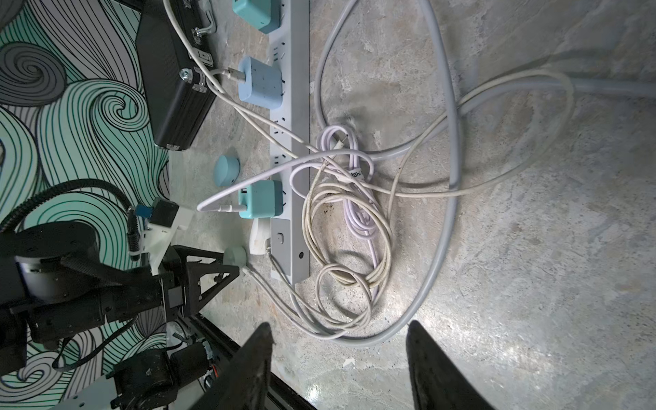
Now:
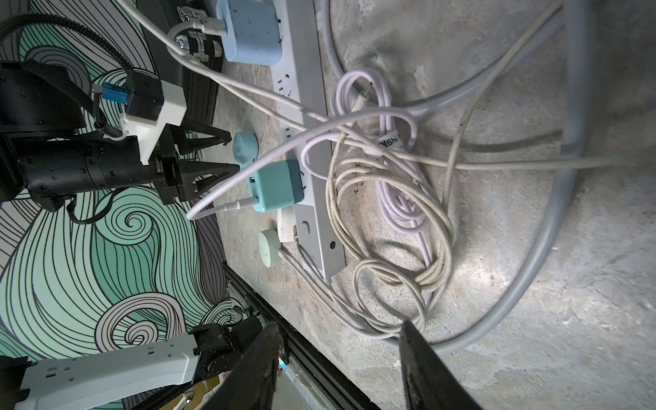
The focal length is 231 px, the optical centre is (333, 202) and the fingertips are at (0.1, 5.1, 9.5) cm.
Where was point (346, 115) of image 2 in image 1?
[329, 151]
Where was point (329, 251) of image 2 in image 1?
[298, 261]
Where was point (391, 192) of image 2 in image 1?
[353, 208]
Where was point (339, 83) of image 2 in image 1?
[324, 131]
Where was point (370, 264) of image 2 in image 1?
[332, 267]
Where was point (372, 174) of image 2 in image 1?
[341, 194]
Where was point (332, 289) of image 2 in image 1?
[297, 294]
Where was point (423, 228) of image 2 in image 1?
[373, 236]
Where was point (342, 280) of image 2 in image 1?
[304, 290]
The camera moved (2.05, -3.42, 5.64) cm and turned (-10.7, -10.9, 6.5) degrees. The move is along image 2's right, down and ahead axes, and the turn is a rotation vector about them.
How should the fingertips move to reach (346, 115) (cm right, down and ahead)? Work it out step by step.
In image 1: (329, 151)
Lens distortion: small
Corrected for the turn = (329, 151) rotated by (10.7, 10.9, -6.5) degrees = (366, 100)
Disparity in x = 366 - 346 = 20 px
Pixels from centre = 366 - 333 = 33 px
Depth = (focal length * move right - pixels from centre * move ahead) / disparity = (231 * 2.05 - 33 * 5.64) / 20 = (473.55 - 186.12) / 20 = 287.43 / 20 = 14.4 cm
Right of the camera ≈ 0.8 cm
Down from the camera ≈ -5.1 cm
Offset = (right, down, depth) - fingertips = (0.8, -5.1, 14.4) - (0.1, 5.1, 9.5) = (0.7, -10.2, 4.9) cm
Would closing now pinch that exact spot? no
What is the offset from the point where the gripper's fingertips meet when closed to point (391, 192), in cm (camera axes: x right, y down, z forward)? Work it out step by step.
In image 1: (353, 208)
Lens distortion: small
Corrected for the turn = (353, 208) rotated by (10.7, 10.9, -6.5) degrees = (397, 159)
Disparity in y = 159 - 192 = -33 px
Pixels from centre = 159 - 202 = -43 px
Depth = (focal length * move down - pixels from centre * move ahead) / disparity = (231 * (-3.42) - (-43) * 5.64) / (-33) = (-790.02 - (-242.52)) / (-33) = -547.5 / (-33) = 16.6 cm
Right of the camera = (x - centre x) * depth / focal length = (391 - 333) * 16.6 / 231 = 4.2 cm
Down from the camera = (y - centre y) * depth / focal length = (192 - 202) * 16.6 / 231 = -0.7 cm
Offset = (right, down, depth) - fingertips = (4.2, -0.7, 16.6) - (0.1, 5.1, 9.5) = (4.1, -5.8, 7.1) cm
Would closing now pinch that exact spot? no
